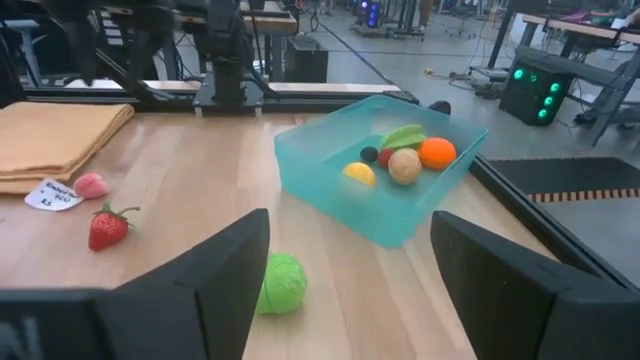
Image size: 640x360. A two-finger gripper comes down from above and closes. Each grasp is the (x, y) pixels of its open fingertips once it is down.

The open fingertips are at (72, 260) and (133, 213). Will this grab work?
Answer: Yes

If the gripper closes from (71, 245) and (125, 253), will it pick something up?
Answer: No

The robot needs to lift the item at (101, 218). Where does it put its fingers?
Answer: [[85, 232], [136, 240]]

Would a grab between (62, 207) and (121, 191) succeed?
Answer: No

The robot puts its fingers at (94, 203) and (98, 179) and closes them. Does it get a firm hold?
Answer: Yes

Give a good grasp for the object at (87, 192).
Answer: [[67, 197], [113, 186]]

